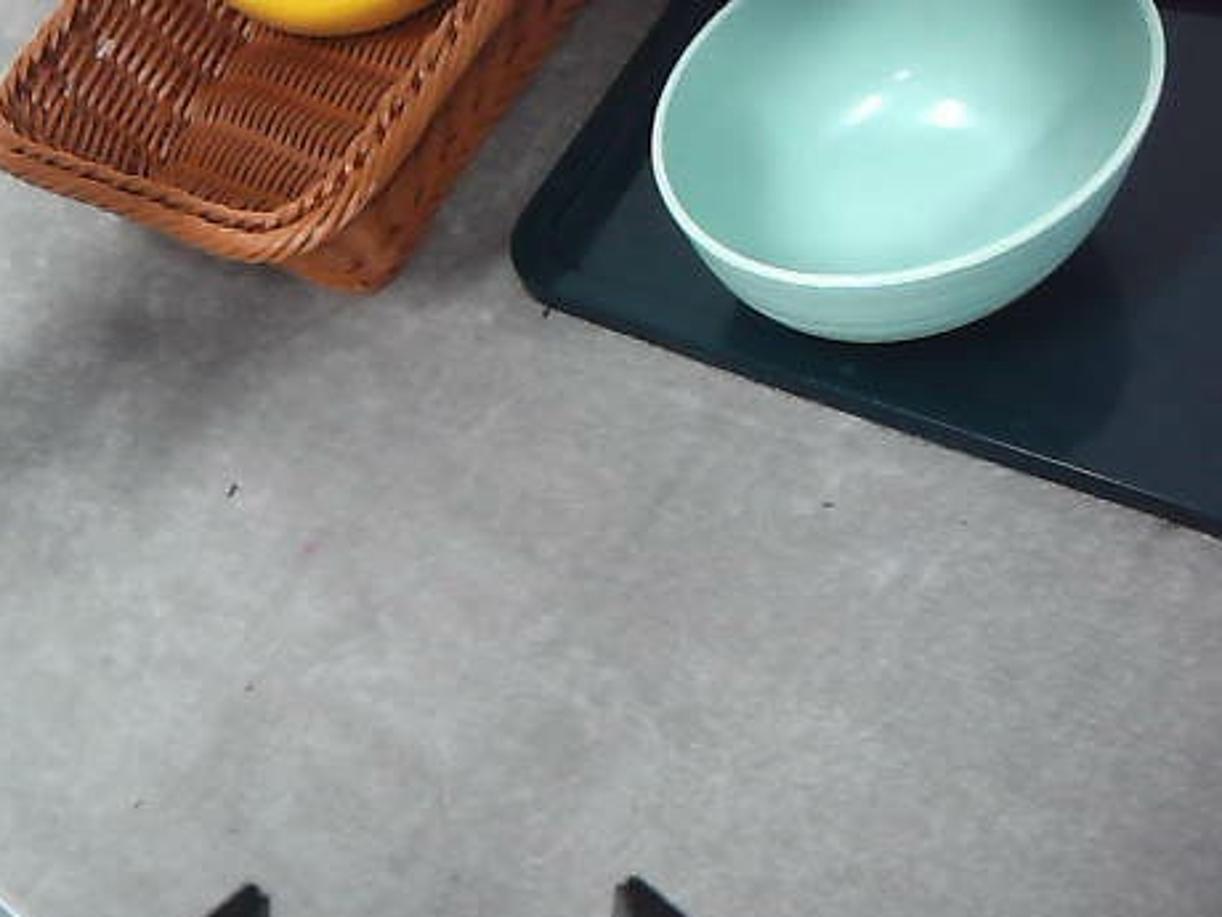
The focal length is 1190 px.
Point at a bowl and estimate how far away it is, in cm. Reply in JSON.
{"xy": [907, 160], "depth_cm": 35.6}
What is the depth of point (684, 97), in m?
0.333
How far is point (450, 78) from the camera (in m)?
0.371
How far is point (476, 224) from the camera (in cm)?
42.1
